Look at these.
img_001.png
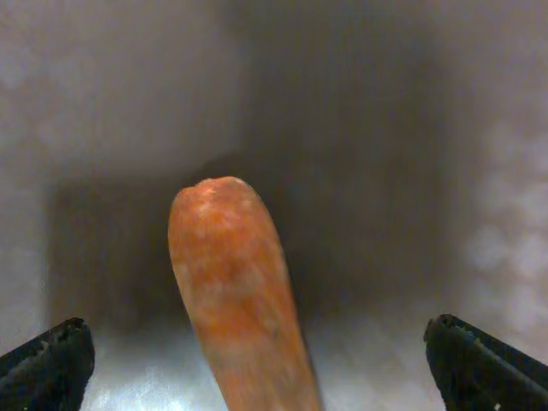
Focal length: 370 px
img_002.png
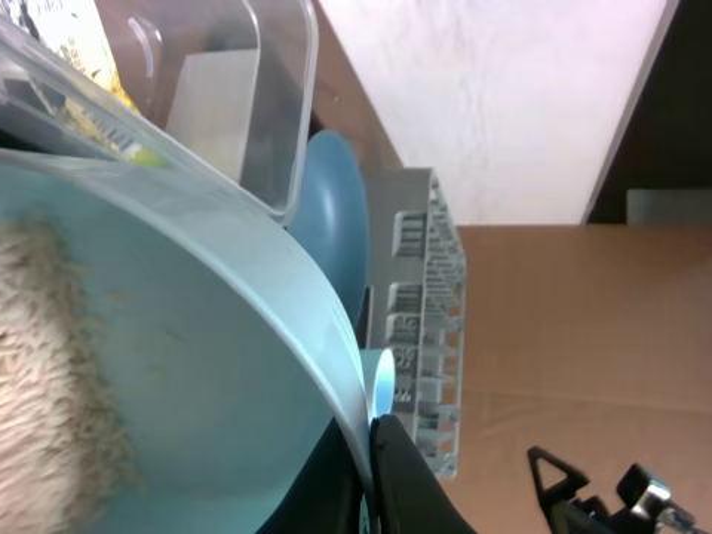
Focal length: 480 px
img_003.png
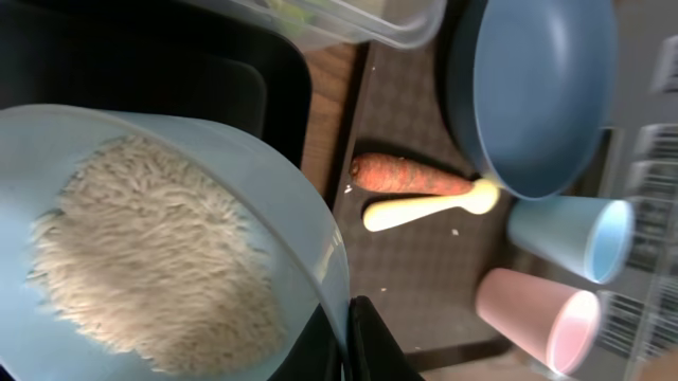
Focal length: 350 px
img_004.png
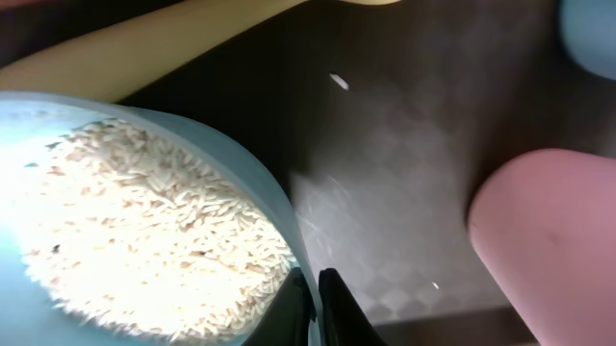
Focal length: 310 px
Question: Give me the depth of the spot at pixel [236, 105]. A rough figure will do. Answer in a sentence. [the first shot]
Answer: The camera is 111 mm from the spot at pixel [236, 105].

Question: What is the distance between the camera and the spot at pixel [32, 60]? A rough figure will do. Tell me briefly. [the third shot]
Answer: About 149 mm.

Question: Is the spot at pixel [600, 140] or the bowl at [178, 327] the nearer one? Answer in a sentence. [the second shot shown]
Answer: Pretty sure it's the bowl at [178, 327].

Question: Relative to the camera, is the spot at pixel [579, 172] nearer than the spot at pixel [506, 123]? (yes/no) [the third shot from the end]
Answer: no

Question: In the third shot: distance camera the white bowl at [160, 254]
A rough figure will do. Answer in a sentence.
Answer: Its depth is about 130 mm.

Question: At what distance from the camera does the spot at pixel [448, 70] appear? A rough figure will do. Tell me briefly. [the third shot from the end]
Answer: Estimated at 625 mm.

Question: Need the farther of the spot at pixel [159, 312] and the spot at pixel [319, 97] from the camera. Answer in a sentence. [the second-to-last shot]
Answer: The spot at pixel [319, 97] is farther.

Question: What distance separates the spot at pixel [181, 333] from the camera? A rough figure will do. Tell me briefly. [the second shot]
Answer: Estimated at 131 mm.

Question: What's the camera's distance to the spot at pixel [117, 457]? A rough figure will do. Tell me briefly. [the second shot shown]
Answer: 135 mm, roughly.

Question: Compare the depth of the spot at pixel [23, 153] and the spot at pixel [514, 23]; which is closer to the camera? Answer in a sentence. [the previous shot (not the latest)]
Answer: Pretty sure it's the spot at pixel [23, 153].

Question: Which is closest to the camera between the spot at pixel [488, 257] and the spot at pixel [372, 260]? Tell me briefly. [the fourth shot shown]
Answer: The spot at pixel [488, 257], by the look of it.

